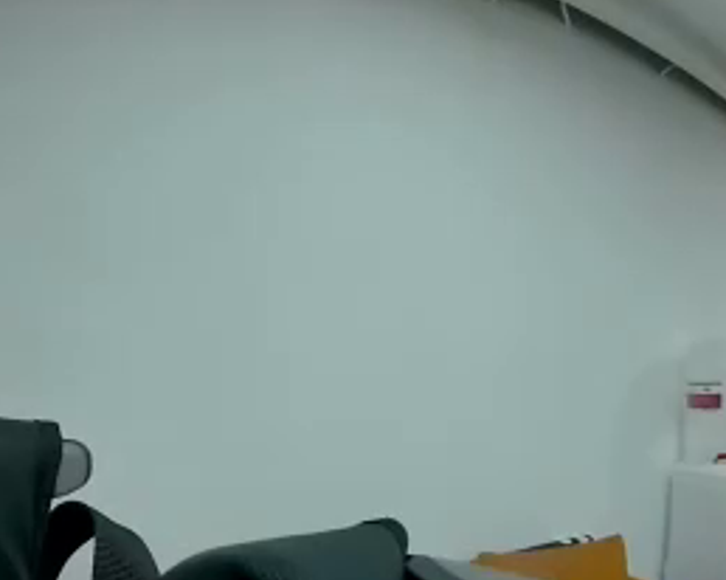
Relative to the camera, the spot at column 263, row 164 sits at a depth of 46 in.
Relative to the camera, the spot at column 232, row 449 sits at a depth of 39 in.
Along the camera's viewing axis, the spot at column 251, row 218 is 44 in out.
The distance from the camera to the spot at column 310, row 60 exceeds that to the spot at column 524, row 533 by 7 in.
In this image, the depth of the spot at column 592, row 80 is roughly 66 in.
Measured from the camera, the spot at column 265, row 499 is 38 in away.
